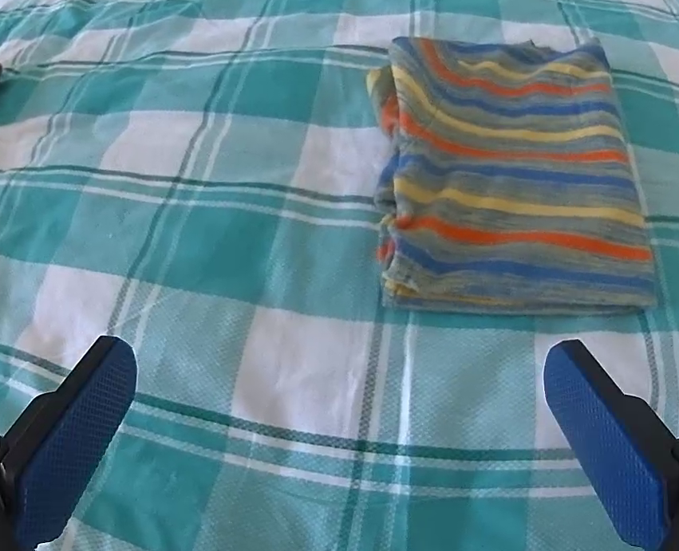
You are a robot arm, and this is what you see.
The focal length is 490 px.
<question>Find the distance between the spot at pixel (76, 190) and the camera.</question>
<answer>36.3 cm.</answer>
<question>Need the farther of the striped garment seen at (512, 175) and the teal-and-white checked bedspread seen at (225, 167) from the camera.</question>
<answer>The teal-and-white checked bedspread.</answer>
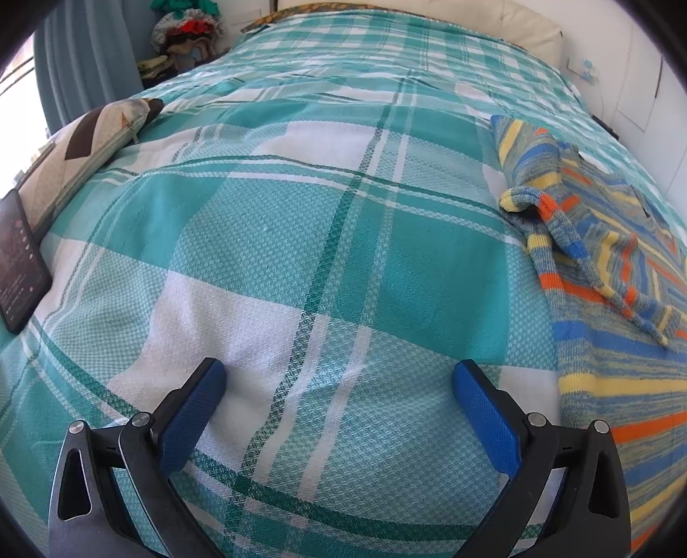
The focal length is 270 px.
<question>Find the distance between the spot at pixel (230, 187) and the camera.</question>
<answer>13.9 cm.</answer>
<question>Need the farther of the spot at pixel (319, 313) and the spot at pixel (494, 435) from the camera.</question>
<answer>The spot at pixel (319, 313).</answer>
